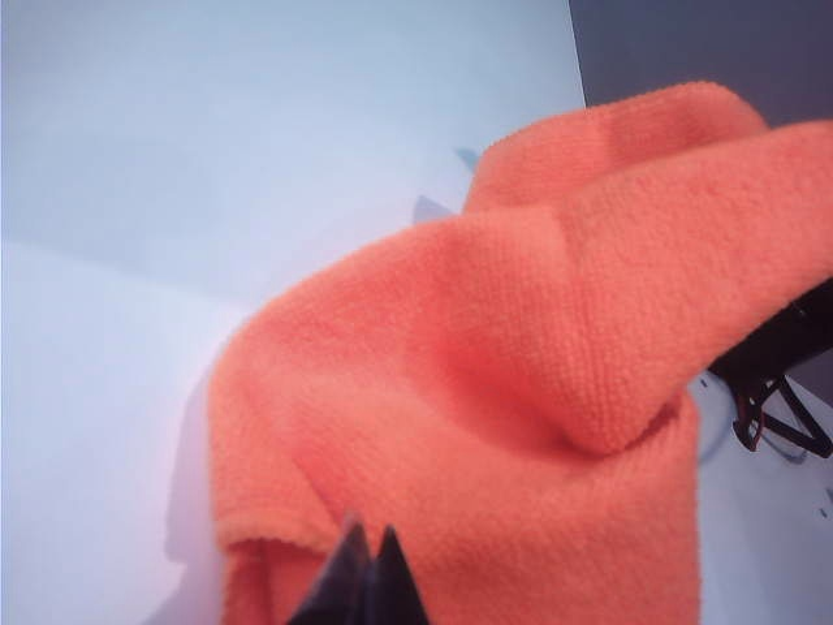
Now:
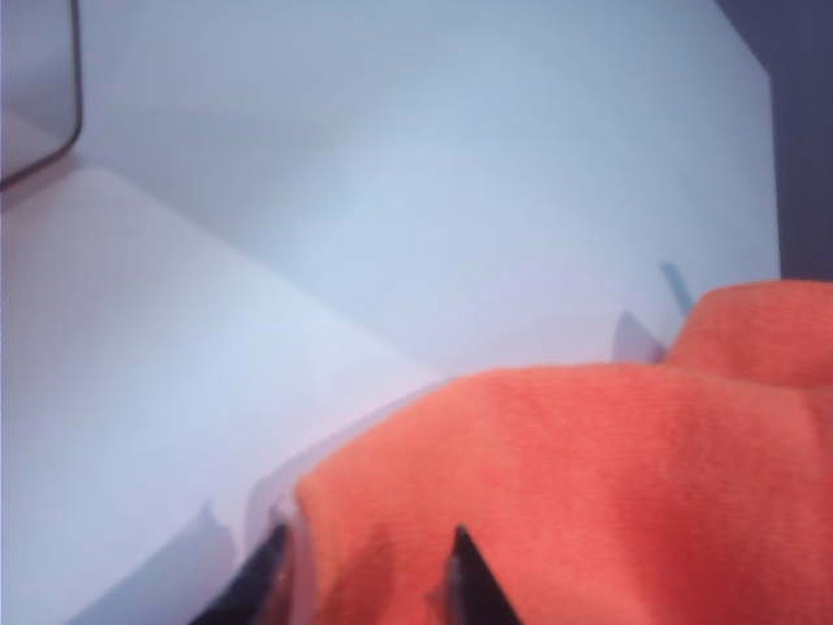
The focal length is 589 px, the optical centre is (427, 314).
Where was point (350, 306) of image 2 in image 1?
[67, 241]
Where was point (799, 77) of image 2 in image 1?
out of view
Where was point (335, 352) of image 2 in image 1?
[52, 292]
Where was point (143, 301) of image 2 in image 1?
out of view
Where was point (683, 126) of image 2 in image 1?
[474, 18]
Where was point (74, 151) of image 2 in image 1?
out of view
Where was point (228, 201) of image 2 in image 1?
out of view
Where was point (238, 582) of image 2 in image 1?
on the gripper
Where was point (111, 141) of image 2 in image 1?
out of view
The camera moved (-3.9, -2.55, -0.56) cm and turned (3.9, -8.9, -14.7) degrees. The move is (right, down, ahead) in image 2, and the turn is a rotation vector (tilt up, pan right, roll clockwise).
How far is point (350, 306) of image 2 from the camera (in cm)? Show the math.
In image 1: (67, 241)
Lens distortion: small
Without the rotation = (67, 241) rotated by (-3.9, 8.9, 14.7) degrees = (207, 215)
Parallax in x = 207 - 350 = -143 px
Pixels from centre = 207 - 427 = -220 px
Depth = (focal length * move right - pixels from centre * move ahead) / parallax = (589 * (-3.9) - (-220) * (-0.56)) / (-143) = (-2297.1 - 123.2) / (-143) = -2420.3 / (-143) = 16.9 cm
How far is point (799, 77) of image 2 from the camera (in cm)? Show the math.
In image 1: out of view, so can't triangulate
Estimated depth: about 79.0 cm
